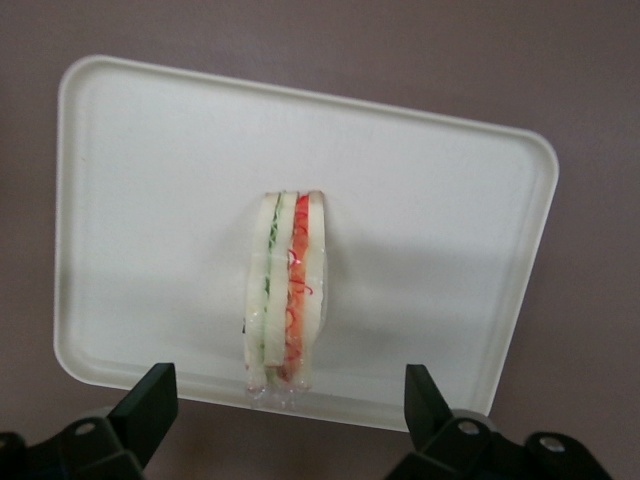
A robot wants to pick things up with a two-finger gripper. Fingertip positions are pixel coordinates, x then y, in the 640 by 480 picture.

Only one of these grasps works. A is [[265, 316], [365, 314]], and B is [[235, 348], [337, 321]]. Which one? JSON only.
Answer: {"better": "B", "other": "finger_hits_object"}

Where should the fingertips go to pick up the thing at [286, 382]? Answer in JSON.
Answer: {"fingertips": [[235, 290], [337, 296]]}

